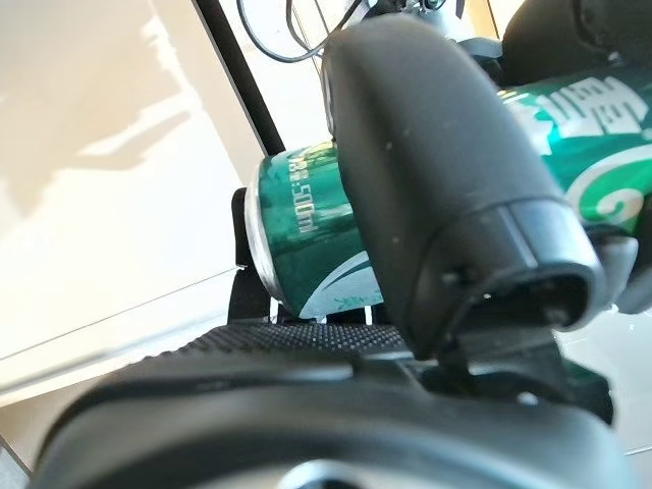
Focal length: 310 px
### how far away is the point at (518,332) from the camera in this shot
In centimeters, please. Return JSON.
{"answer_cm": 5.3}

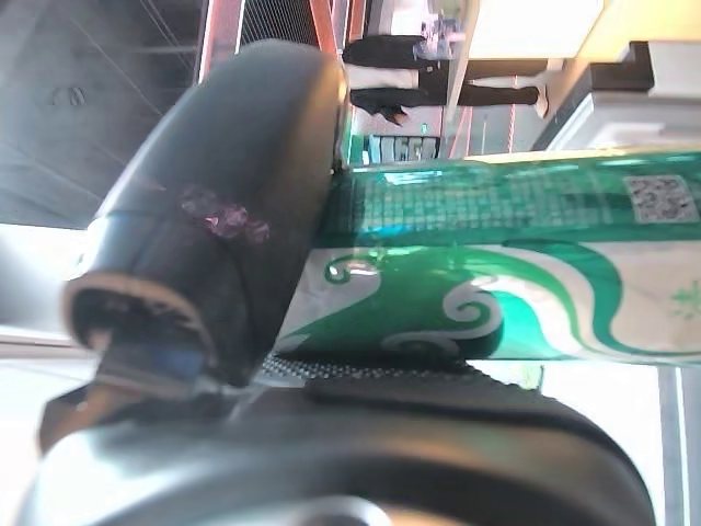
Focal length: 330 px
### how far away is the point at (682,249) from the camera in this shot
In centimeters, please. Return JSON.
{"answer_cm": 6.9}

